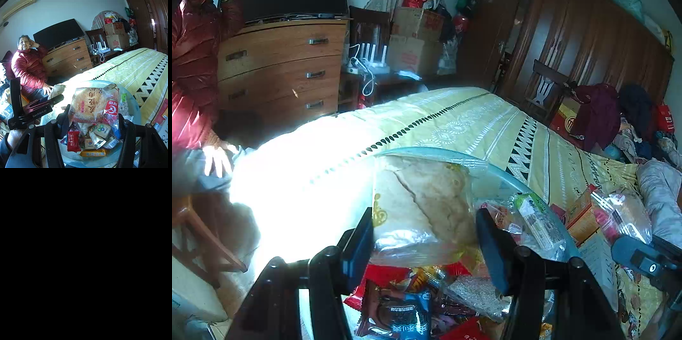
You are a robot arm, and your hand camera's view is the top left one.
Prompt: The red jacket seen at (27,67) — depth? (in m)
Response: 0.64 metres

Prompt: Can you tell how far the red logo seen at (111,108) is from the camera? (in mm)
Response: 93 millimetres

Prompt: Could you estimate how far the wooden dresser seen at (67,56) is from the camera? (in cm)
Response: 109 centimetres

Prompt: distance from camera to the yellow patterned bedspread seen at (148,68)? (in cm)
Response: 48 centimetres

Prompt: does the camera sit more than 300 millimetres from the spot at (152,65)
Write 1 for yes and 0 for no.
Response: 1

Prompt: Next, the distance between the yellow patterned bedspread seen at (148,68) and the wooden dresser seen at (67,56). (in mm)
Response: 1015 millimetres

